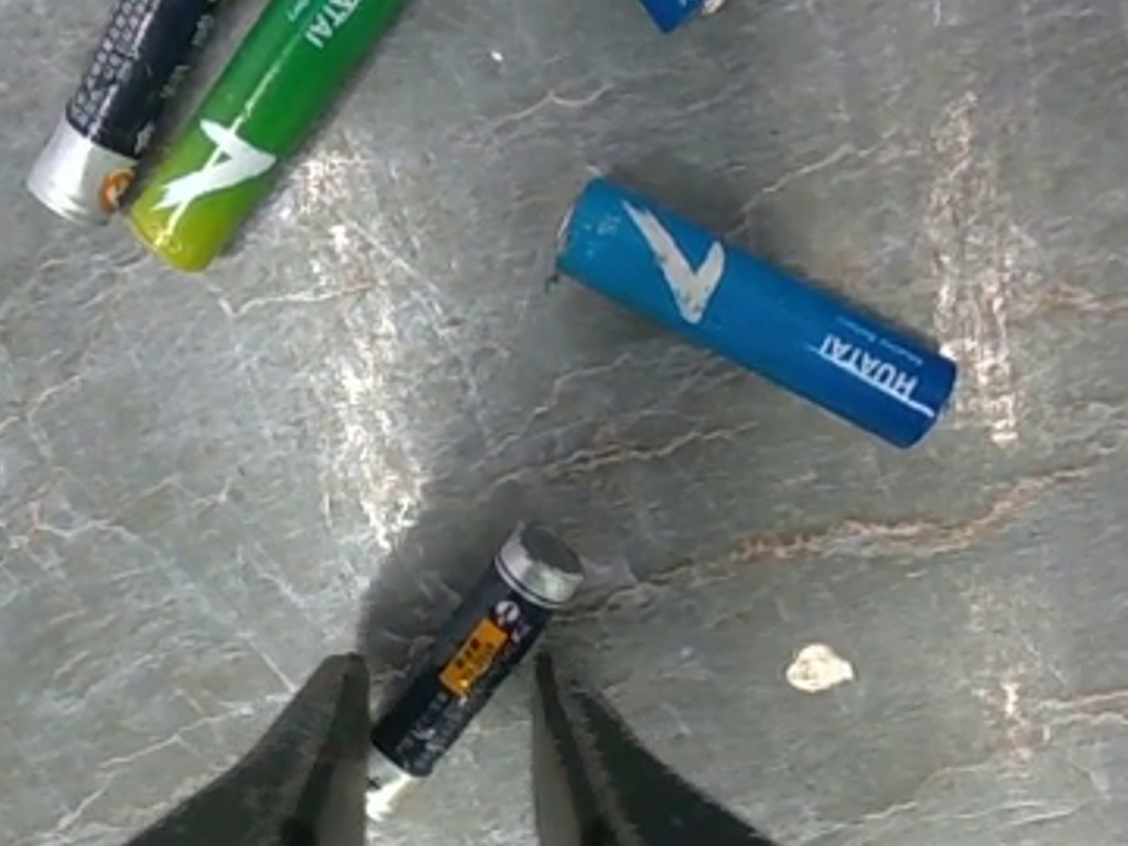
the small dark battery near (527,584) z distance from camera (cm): 14.2
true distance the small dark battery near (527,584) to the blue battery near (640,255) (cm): 4.0
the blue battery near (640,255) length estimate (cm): 4.2
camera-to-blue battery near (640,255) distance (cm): 12.2
